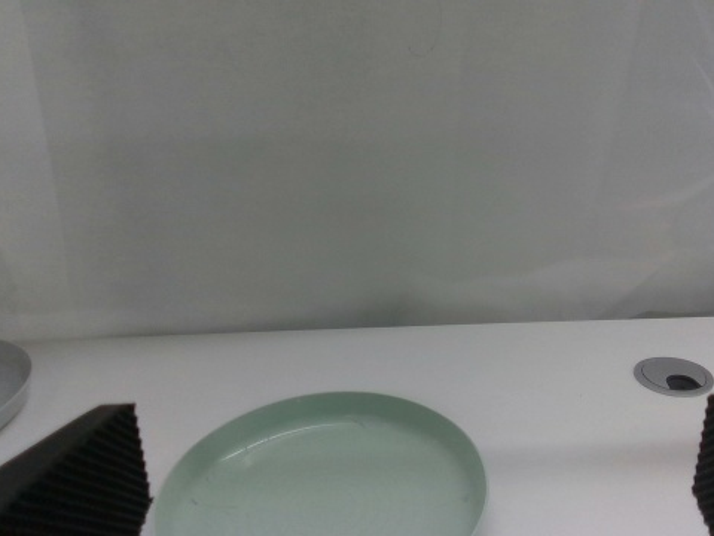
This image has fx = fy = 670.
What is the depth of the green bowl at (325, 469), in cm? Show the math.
Real span: about 18.3 cm
Edge pixels: (177, 463), (481, 463)
Span in pixels = 481 - 177 = 304 px
Depth = focal length * real span / span in pixels = 670 * 18.3 / 304 = 40.3 cm
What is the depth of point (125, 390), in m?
0.525
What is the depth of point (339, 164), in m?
0.567
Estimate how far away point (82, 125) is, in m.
0.543
